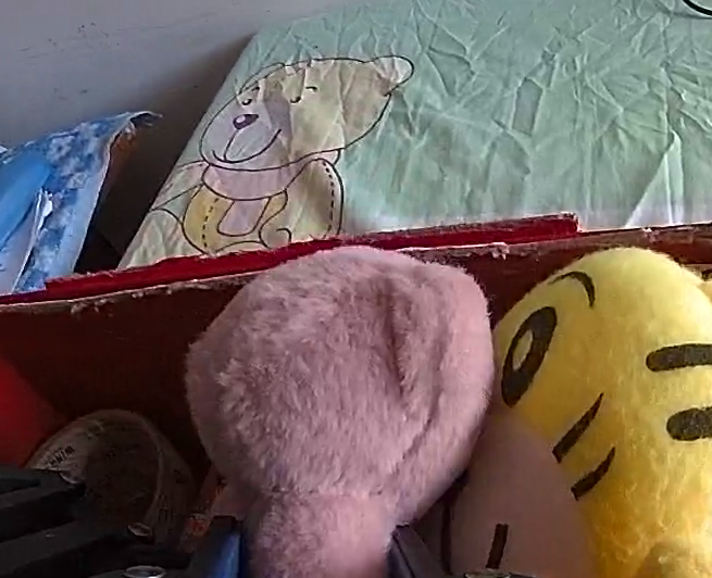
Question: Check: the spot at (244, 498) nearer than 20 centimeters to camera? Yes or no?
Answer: yes

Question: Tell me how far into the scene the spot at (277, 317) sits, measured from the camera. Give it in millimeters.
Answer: Depth: 131 millimeters.

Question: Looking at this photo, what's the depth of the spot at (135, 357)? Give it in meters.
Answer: The camera is 0.29 meters from the spot at (135, 357).

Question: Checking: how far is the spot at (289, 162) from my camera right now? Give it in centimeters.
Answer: About 51 centimeters.

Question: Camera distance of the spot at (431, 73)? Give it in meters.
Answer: It's 0.52 meters away.

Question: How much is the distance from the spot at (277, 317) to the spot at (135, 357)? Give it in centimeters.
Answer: approx 17 centimeters

